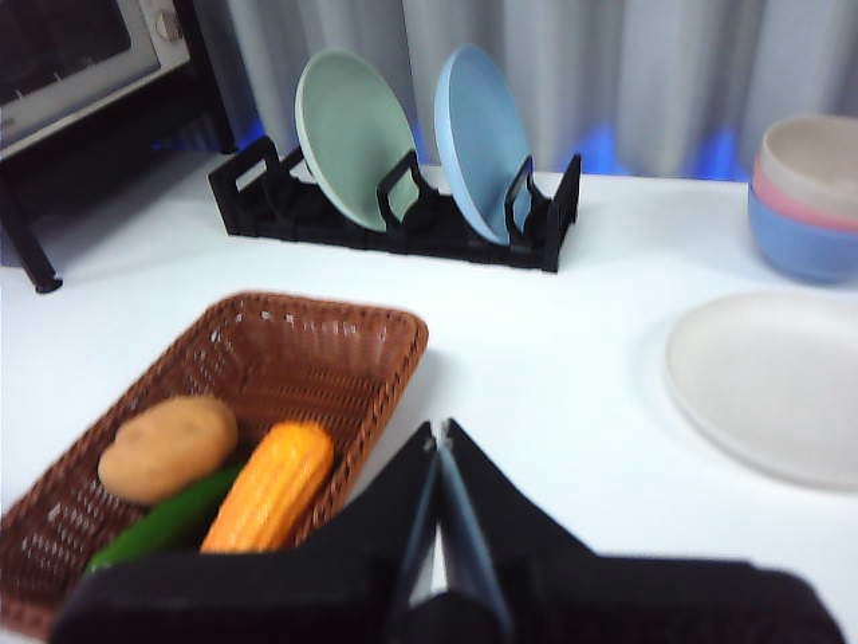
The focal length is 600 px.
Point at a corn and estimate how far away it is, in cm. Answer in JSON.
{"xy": [270, 486], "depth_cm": 35.7}
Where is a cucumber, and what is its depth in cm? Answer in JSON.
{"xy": [165, 525], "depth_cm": 36.1}
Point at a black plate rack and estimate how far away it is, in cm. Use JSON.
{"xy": [413, 235], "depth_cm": 67.3}
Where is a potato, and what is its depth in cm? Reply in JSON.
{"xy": [168, 447], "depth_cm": 38.7}
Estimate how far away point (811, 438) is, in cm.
43.2
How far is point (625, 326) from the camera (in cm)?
55.2
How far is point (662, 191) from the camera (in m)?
0.750
